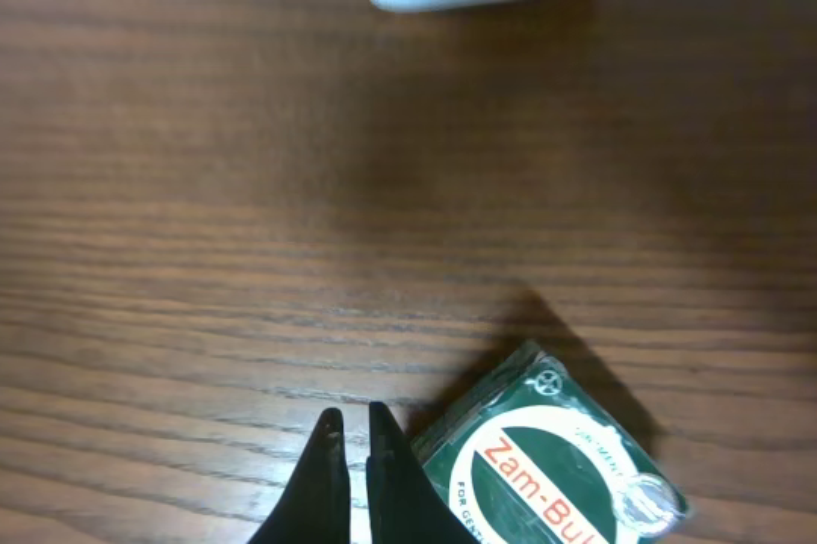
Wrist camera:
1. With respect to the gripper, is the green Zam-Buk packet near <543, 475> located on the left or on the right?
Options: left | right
right
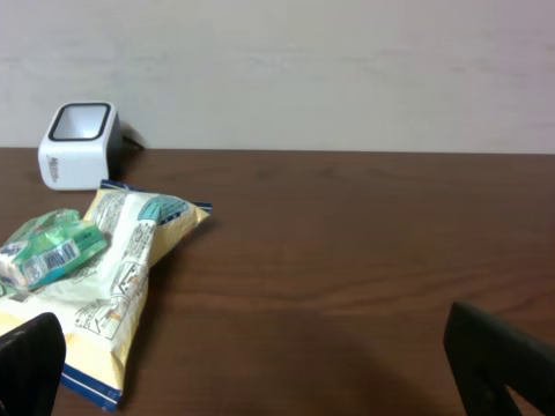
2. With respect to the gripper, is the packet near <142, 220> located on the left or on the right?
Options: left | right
left
